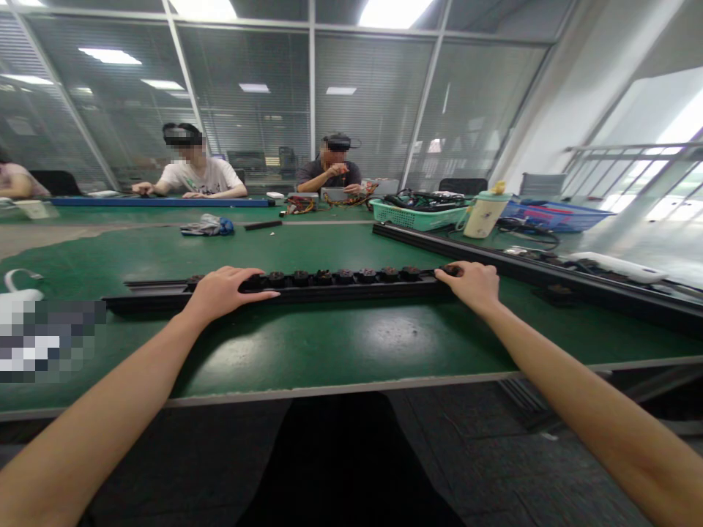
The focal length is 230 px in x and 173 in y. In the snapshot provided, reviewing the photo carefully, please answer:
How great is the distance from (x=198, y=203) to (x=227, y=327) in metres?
1.17

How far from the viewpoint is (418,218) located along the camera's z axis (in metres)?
0.87

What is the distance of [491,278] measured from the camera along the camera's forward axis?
406 mm

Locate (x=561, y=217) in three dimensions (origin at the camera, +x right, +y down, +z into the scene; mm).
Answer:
(763, -223, 956)

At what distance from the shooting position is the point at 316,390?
0.24 m

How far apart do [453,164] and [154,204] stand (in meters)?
5.94

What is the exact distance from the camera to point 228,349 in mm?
292

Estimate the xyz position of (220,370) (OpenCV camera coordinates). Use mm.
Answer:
(-164, 176, 259)

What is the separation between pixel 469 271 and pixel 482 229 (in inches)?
19.45

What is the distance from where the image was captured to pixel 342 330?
1.148ft

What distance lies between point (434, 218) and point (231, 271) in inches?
30.74

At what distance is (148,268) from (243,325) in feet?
1.20

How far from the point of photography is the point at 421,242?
2.409ft

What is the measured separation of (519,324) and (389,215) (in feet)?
2.33

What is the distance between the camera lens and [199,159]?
1.46 meters

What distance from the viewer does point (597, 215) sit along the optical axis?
1002 mm

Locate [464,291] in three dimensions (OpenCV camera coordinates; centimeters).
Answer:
(17.8, 6.0, 39.1)

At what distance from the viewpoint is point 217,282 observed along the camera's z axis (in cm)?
31.6
